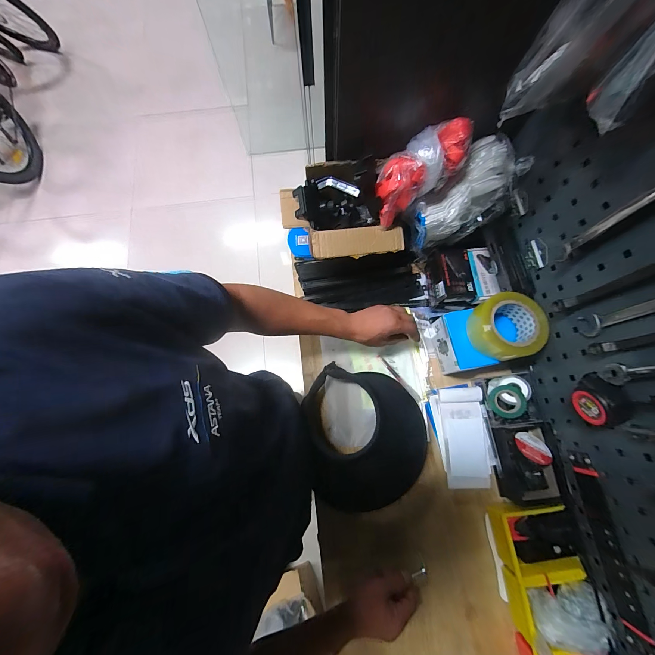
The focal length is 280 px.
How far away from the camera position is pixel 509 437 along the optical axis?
561 mm

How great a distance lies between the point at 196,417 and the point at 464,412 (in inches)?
20.39

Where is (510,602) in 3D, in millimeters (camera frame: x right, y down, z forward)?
(328, 493, 501)

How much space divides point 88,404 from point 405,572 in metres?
0.59

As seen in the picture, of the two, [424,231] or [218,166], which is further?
[218,166]

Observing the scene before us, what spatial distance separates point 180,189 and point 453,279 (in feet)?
6.03

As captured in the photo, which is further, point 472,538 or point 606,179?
point 472,538

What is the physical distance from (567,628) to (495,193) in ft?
2.37

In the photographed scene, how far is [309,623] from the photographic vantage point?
1.454ft

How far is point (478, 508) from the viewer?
557 millimetres

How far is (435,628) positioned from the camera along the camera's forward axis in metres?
0.51

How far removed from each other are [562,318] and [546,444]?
0.824 feet

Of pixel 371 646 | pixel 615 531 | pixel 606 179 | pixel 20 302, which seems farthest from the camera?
pixel 371 646

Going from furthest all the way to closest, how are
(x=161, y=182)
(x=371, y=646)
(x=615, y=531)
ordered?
1. (x=161, y=182)
2. (x=371, y=646)
3. (x=615, y=531)

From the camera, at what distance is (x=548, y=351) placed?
0.52m

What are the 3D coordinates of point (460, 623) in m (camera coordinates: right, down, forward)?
(0.244, 0.541, 0.511)

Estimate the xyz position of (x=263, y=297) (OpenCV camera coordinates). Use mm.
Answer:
(-108, -51, 473)

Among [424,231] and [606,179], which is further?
[424,231]

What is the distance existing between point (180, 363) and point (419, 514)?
21.55 inches

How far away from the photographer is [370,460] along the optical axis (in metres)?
0.57

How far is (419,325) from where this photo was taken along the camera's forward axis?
660mm

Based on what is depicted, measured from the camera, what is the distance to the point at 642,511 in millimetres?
382

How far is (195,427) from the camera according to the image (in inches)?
9.36
